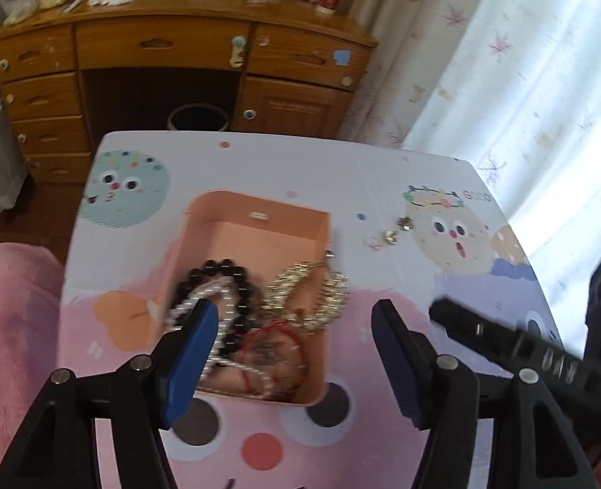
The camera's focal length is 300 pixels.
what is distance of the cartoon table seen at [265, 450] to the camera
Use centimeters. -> 20.2cm
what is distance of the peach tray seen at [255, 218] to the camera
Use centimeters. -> 30.3cm
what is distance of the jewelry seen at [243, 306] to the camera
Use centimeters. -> 22.9cm
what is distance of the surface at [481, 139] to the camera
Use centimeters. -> 52.3cm
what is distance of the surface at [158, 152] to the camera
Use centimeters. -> 34.0cm
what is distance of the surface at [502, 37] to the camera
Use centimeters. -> 36.7cm
